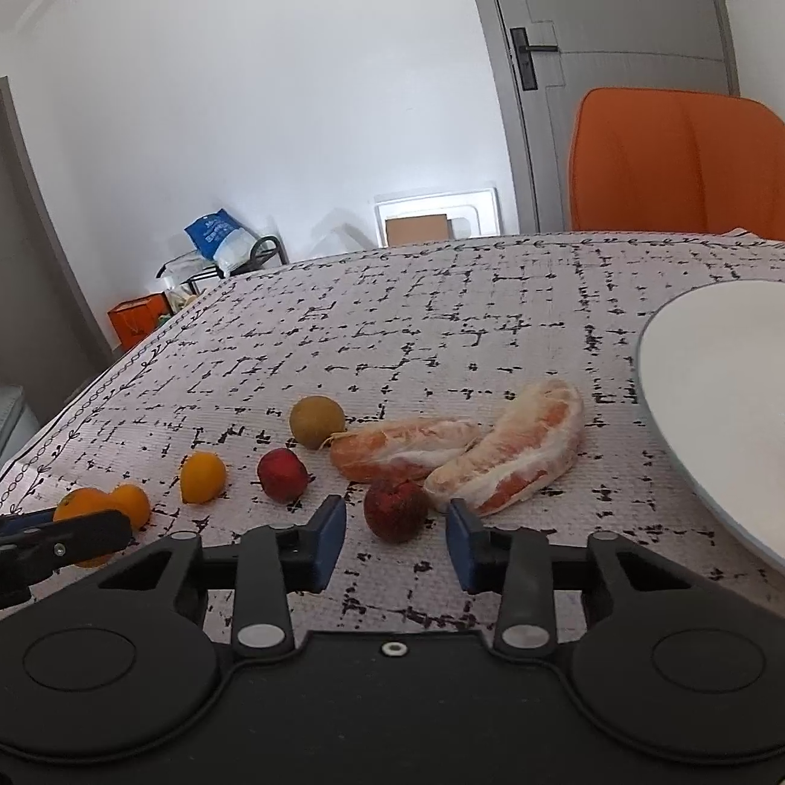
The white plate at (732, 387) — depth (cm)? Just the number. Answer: 17.3
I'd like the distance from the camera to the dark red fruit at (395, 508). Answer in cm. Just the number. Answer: 16.4
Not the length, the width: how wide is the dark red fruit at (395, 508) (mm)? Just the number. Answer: 25
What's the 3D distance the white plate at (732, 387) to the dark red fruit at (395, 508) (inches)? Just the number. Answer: 6.7
